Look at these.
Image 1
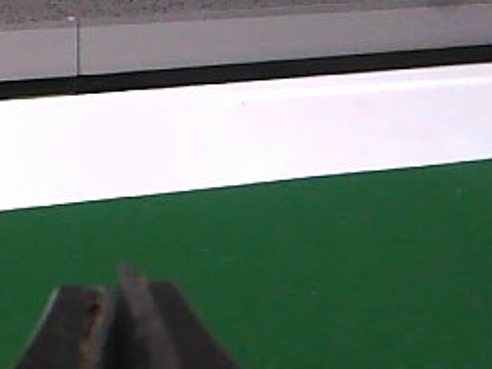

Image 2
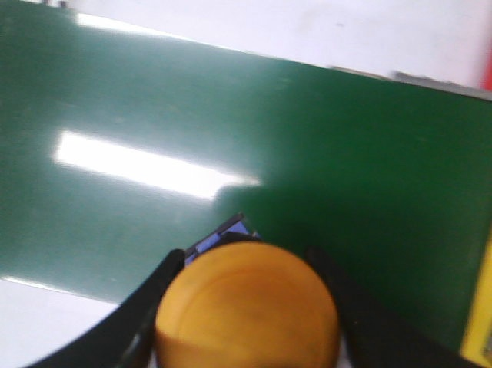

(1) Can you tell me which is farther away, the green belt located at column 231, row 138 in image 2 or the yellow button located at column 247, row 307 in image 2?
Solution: The green belt
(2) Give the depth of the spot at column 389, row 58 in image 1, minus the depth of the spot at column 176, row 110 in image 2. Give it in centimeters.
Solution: 44.6 centimeters
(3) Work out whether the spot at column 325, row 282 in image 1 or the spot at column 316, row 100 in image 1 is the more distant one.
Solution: The spot at column 316, row 100 in image 1
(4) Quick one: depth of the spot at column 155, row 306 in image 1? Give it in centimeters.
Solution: About 11.1 centimeters
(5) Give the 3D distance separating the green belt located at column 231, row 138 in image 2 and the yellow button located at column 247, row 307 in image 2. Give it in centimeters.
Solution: About 13.7 centimeters
